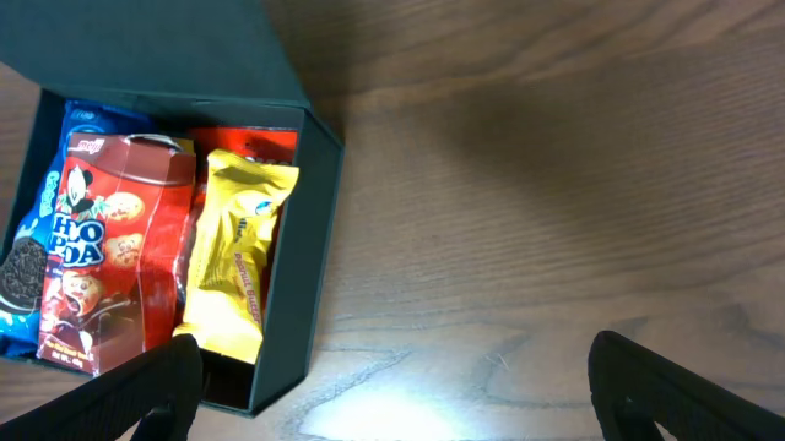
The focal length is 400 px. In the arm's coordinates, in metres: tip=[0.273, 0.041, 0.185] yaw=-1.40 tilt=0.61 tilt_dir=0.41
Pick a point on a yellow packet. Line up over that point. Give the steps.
Yellow packet: pixel (249, 185)
Going straight down, the gripper lands at: (434, 309)
Error right in the picture ≈ -0.101 m
Error up in the picture ≈ 0.074 m
Picture right, in the arm's axes = (cos(yaw), sin(yaw)) = (cos(-1.40), sin(-1.40)) = (0.170, -0.985)
Picture up, in the arm's axes = (-sin(yaw), cos(yaw)) = (0.985, 0.170)
Move = error right × picture right + error up × picture up = -0.101 × (0.170, -0.985) + 0.074 × (0.985, 0.170) = (0.056, 0.112) m
New position = tip + move = (0.273, 0.041) + (0.056, 0.112) = (0.329, 0.153) m
Length of the move = √(0.056² + 0.112²) = 0.125 m
Already lined up (within 0.02 m)? 0.125 ≥ 0.02, so no
